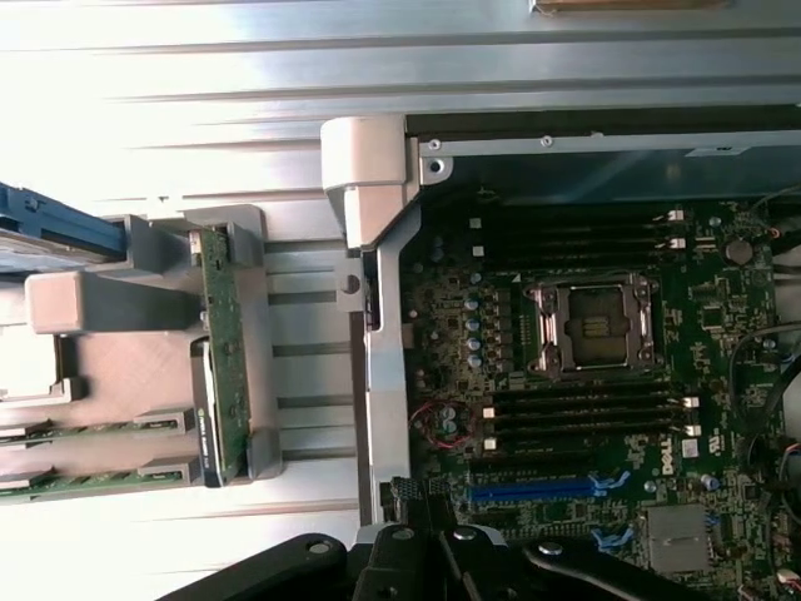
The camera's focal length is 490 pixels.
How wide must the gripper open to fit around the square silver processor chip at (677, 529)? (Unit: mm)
Around 42 millimeters across.
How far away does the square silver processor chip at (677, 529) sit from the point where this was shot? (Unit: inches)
Its depth is about 14.0 inches.
